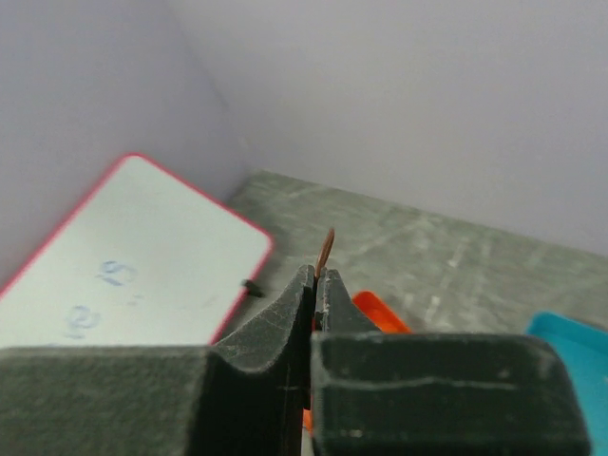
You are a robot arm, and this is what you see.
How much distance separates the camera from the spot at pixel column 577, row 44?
Maybe 40.6 centimeters.
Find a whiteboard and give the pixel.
column 164, row 228
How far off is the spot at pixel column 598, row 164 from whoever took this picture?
About 48.8 centimeters from the camera.
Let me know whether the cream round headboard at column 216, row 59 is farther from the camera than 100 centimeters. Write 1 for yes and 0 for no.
There isn't a cream round headboard in this view.
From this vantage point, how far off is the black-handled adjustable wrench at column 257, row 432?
This image doesn't seem to have a black-handled adjustable wrench in it.
